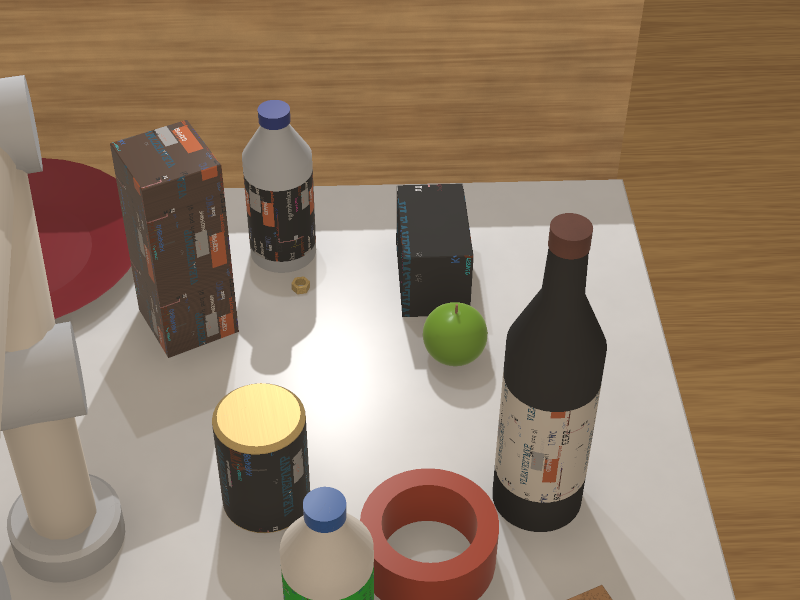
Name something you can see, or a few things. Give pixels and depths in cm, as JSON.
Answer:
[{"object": "can", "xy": [262, 456], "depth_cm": 103.0}]

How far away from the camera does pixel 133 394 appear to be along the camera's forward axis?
121.3cm

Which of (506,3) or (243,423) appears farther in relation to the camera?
(506,3)

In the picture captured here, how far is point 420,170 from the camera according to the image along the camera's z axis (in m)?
1.509

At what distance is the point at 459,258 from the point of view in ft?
4.065

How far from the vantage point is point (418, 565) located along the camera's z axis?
102.3cm

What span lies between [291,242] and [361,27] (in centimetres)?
24.4

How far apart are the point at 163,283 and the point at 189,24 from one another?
323 mm

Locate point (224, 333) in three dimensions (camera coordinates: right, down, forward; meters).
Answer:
(-0.167, 0.032, 1.263)

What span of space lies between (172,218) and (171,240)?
0.078ft

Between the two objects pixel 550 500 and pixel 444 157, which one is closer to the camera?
pixel 550 500

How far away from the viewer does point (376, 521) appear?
1.053m

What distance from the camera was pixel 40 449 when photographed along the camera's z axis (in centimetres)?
97.8

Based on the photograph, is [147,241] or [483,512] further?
[147,241]

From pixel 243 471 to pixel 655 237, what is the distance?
6.138 ft

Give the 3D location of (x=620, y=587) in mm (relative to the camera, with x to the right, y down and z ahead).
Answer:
(177, 231, 1067)

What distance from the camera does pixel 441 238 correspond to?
1255 millimetres

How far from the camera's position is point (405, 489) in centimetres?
107.6
